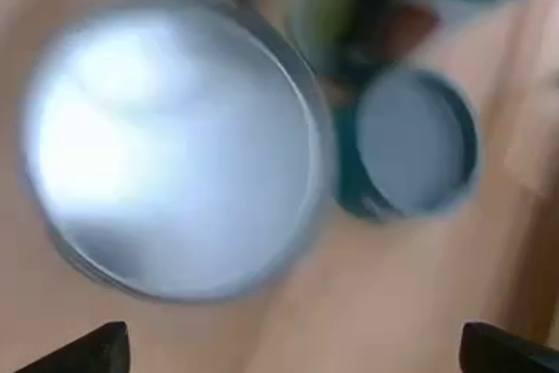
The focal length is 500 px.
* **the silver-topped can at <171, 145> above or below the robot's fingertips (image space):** above
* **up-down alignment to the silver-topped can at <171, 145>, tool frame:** up 0.04 metres
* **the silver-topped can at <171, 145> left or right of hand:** left
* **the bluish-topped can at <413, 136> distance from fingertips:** 0.14 metres
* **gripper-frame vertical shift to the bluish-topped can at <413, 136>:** up 0.03 metres
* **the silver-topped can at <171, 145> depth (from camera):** 0.12 metres
